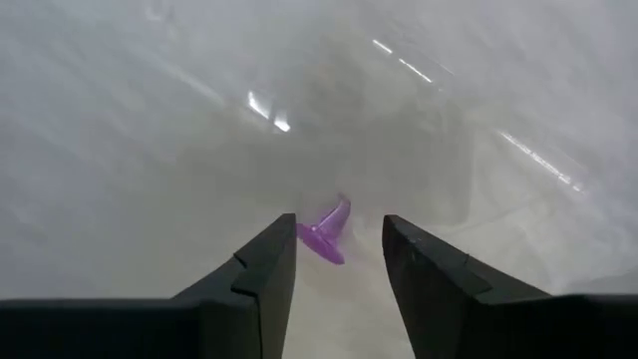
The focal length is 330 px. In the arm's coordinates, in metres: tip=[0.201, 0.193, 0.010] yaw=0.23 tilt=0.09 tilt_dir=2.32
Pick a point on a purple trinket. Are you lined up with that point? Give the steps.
Purple trinket: pixel (327, 236)
Spot straight below the gripper: (345, 220)
Offset right in the image ≈ -0.007 m
Offset up in the image ≈ -0.007 m
Image right, in the arm's axes = (cos(yaw), sin(yaw)) = (cos(0.23), sin(0.23)) = (0.974, 0.228)
Image up, in the arm's axes = (-sin(yaw), cos(yaw)) = (-0.228, 0.974)
Move = offset right × image right + offset up × image up = -0.007 × (0.974, 0.228) + (-0.007) × (-0.228, 0.974) = (-0.005, -0.008) m
Target = tip + move = (0.201, 0.193) + (-0.005, -0.008) = (0.196, 0.185) m
Length of the move = √((-0.005)² + (-0.008)²) = 0.009 m
Lined up (within 0.02 m)? 0.009 < 0.02, so yes
